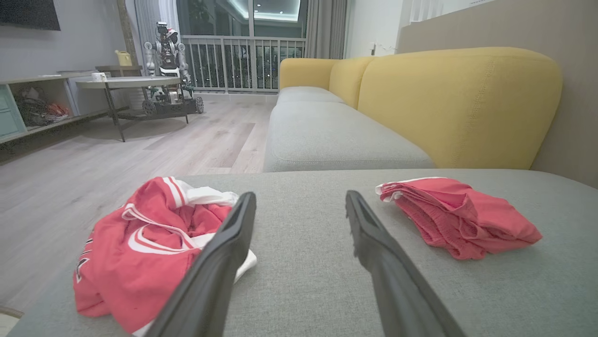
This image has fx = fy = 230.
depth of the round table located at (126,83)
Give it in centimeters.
around 170.8 cm
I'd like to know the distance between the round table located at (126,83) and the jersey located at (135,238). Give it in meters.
around 1.966 m
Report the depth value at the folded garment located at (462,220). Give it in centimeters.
around 26.9 cm
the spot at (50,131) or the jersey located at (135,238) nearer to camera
the jersey located at (135,238)
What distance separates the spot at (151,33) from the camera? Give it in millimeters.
around 3210 mm
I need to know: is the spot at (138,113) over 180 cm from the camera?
yes
